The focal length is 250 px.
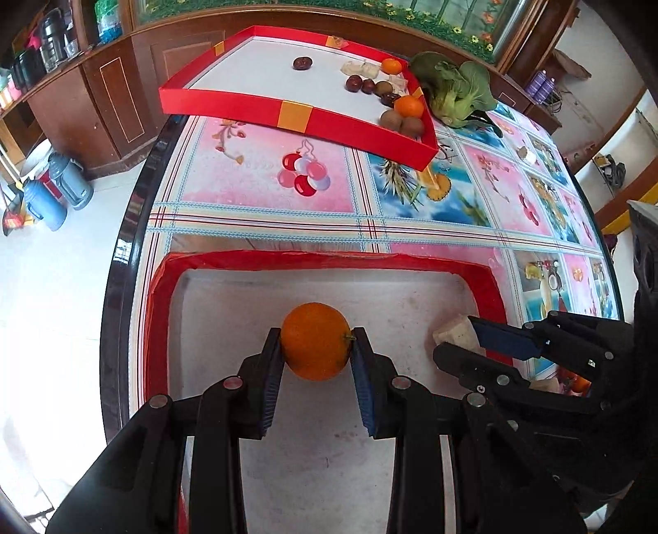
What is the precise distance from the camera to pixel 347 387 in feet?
0.42

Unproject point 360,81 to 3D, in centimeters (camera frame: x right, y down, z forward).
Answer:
(5.1, -21.7, 23.1)

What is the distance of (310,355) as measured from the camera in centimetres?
10.5

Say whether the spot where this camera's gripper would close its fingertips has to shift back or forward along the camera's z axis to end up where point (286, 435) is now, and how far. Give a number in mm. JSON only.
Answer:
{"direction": "back", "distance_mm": 19}

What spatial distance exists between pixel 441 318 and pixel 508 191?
220 millimetres

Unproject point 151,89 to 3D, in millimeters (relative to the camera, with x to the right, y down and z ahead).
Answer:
(-777, -850, 771)

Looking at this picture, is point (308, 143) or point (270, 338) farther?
point (308, 143)

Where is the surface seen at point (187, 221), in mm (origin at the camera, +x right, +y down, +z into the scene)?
(-83, -31, 146)

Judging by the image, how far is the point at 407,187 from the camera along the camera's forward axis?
0.20 m

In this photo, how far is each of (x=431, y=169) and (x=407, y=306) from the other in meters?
0.15

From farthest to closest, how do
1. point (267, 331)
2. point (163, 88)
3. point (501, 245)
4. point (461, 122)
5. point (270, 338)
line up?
point (461, 122) > point (501, 245) > point (163, 88) > point (267, 331) > point (270, 338)

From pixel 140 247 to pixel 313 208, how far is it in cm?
12.2

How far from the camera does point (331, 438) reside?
0.375 ft

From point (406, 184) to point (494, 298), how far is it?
0.393 ft

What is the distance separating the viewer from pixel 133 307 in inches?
4.60

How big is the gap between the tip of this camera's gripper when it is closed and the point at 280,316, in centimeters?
2.2

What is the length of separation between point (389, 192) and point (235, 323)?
153mm

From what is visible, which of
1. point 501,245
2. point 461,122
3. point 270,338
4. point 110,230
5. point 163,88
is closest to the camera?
point 270,338

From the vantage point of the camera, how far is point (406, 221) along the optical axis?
0.19m

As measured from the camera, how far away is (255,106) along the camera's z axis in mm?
173

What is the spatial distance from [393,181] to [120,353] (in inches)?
9.32

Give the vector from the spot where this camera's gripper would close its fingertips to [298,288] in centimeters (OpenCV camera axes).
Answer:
(-1.0, -2.4, 1.2)

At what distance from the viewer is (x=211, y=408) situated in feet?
0.21

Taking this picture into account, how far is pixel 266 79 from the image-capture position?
222 mm

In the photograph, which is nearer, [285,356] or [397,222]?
[285,356]

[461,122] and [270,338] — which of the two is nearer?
[270,338]

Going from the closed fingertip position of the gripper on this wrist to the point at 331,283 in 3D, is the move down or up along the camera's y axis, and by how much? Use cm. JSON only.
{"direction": "up", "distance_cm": 2.7}
